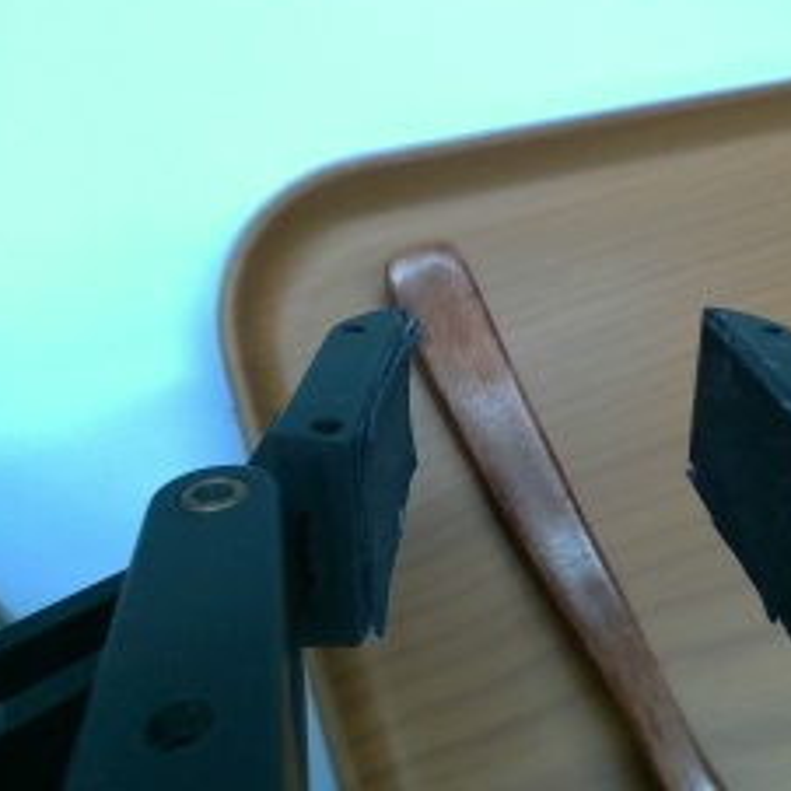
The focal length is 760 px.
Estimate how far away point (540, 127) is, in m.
0.16
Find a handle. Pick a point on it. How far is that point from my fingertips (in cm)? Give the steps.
Where the fingertips would meet: pixel (572, 385), depth ≈ 11.2 cm
Handle: pixel (516, 477), depth ≈ 13.8 cm
Forward = object depth - fingertip depth = 13.8 - 11.2 = 2.6 cm
Right of the fingertips ≈ -0.8 cm
Down from the fingertips ≈ 1.7 cm
Total distance = √(forward² + right² + down²) = √(2.6² + (-0.8)² + 1.7²) = 3.2 cm
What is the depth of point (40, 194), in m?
0.14
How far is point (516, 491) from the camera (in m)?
0.14
